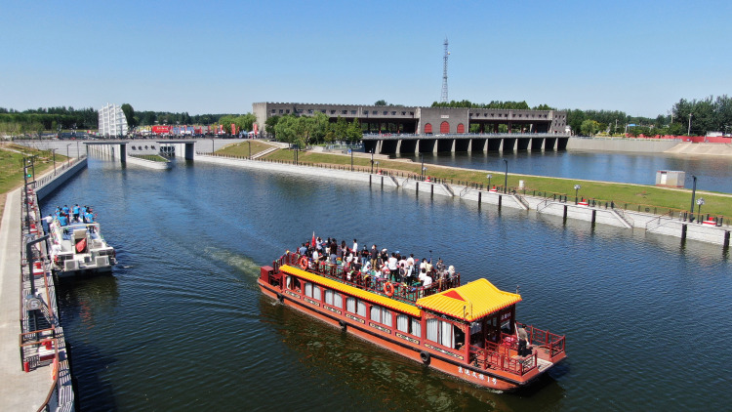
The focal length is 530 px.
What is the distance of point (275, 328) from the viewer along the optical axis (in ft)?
95.1

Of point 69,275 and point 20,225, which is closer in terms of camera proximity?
point 69,275

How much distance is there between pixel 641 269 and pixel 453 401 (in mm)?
24740

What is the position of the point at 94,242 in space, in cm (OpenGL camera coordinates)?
(-1933, -260, -3744)

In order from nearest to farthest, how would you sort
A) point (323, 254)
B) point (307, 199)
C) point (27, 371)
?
point (27, 371), point (323, 254), point (307, 199)

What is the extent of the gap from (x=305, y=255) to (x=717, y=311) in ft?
82.2

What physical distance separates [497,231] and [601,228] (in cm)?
1130

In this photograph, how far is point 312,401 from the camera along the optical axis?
22.0 m

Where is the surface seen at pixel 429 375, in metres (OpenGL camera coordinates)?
(2.90, -7.67, -23.84)

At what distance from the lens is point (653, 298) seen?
33.6 meters

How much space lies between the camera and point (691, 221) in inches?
1982

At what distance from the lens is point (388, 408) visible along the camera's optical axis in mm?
21562

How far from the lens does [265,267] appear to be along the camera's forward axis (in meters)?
34.2

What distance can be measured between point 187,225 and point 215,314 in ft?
84.0

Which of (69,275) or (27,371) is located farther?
(69,275)

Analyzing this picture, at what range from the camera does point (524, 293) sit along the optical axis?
33.9m

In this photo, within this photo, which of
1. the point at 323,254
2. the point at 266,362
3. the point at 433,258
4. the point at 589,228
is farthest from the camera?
the point at 589,228

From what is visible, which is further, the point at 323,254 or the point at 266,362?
the point at 323,254

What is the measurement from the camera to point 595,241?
48.8 metres

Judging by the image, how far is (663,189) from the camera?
64875 mm

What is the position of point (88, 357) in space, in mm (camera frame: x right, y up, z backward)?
(-13104, -7162, -24844)

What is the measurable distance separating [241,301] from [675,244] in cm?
3912

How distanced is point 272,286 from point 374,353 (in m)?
9.43
